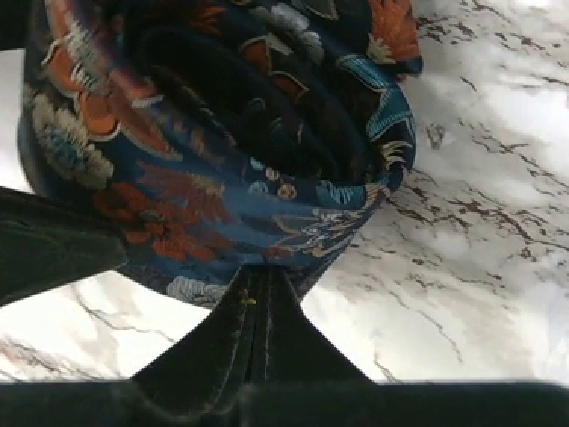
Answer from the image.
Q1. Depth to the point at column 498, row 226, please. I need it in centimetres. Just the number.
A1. 15.8

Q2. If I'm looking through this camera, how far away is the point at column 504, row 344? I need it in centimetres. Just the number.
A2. 17.1

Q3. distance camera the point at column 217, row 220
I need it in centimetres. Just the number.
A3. 12.3

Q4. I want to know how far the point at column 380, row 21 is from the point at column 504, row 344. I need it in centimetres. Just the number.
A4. 9.8

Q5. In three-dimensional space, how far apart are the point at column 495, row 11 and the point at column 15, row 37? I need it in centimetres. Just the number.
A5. 13.7

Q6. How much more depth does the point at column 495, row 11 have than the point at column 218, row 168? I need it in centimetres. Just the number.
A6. 2.5

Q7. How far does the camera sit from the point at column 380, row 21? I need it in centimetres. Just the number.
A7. 13.8

